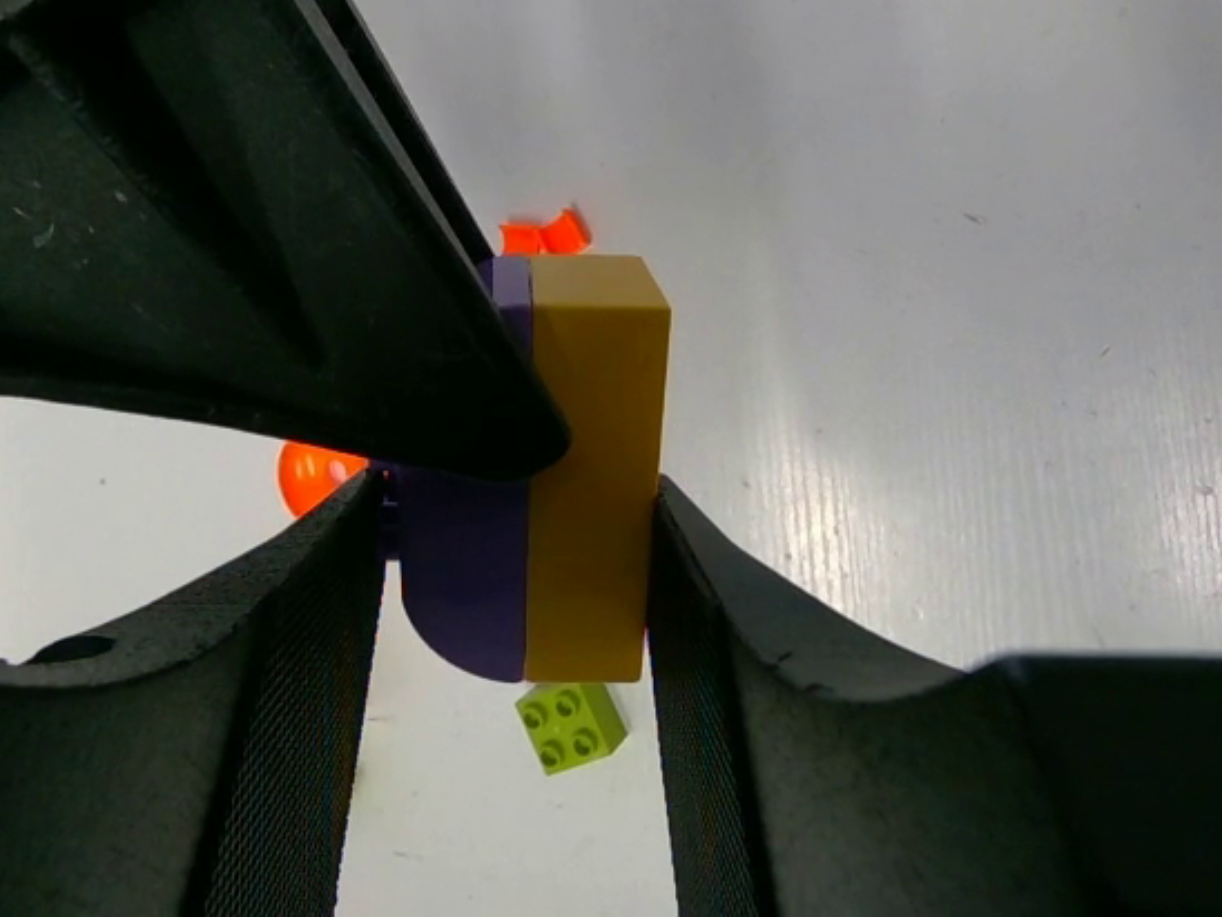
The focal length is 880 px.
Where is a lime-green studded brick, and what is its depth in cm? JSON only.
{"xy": [576, 726], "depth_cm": 34.0}
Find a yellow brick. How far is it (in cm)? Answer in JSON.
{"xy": [600, 309], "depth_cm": 12.0}
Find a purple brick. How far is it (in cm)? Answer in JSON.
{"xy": [460, 525], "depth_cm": 13.2}
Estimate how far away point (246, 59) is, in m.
0.093
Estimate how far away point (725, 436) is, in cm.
32.8
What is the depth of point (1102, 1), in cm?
26.9
